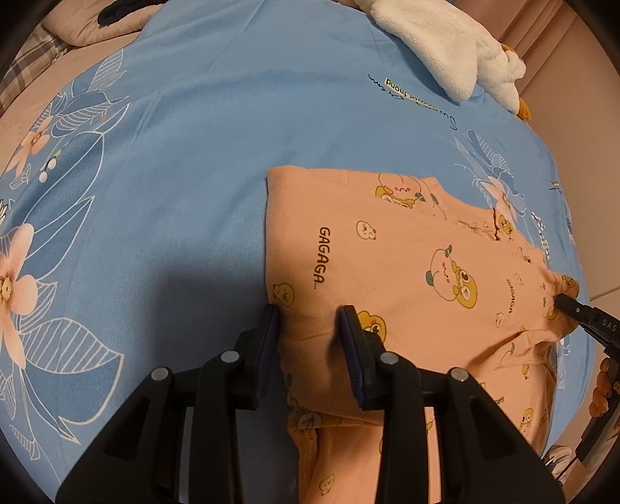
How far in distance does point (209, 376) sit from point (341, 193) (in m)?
0.117

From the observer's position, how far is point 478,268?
6.09 inches

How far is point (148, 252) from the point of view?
104 mm

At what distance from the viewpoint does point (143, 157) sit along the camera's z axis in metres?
0.121

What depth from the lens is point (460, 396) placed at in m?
0.054

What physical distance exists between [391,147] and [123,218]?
219 mm

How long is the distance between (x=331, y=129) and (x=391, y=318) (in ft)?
0.503

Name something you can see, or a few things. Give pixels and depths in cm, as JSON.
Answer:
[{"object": "blue flowered bedsheet", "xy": [194, 155], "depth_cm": 13.3}]

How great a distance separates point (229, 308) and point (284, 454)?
0.257ft

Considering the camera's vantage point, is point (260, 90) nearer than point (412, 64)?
Yes

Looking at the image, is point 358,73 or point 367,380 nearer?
point 367,380

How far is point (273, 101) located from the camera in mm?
172

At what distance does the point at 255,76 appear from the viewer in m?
0.171

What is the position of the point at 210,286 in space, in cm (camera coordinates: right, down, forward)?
(-4.8, 1.6, 10.8)

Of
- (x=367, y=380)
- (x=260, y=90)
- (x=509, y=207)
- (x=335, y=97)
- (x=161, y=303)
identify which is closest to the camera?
(x=367, y=380)

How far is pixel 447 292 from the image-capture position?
13.6cm

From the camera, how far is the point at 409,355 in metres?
0.112

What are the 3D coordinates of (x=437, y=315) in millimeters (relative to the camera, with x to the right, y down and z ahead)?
(77, 37, 127)
